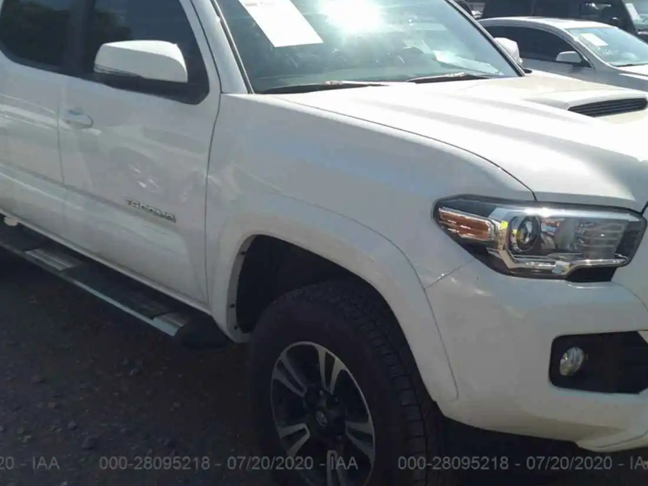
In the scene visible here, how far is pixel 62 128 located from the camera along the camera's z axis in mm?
4022

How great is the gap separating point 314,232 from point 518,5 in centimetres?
1171

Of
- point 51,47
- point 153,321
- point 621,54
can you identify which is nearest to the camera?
point 153,321

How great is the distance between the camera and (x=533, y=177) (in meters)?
2.37

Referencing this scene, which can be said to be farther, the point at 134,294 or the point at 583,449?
the point at 134,294

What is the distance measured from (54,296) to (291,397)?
2.78 metres

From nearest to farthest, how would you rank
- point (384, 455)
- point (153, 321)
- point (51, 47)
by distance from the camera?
point (384, 455) < point (153, 321) < point (51, 47)

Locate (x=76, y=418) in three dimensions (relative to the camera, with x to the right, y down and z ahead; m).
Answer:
(-1.10, 0.79, 3.88)

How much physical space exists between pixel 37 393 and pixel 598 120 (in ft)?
9.37

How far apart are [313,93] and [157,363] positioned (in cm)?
190

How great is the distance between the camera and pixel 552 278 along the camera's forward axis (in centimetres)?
229

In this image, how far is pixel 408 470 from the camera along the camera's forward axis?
2547mm

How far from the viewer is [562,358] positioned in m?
2.29

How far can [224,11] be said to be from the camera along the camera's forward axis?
3.33 m

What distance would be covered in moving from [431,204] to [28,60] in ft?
9.25

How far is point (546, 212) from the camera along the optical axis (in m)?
2.30

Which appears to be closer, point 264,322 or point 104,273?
point 264,322

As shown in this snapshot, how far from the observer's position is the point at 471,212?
2338 millimetres

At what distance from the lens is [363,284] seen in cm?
272

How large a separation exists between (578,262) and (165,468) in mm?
1981

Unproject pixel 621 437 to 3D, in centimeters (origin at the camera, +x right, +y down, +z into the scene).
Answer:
(85, 56, 235)

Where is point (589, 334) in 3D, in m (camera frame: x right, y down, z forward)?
(0.73, 0.25, 2.29)

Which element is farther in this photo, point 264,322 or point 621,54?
point 621,54
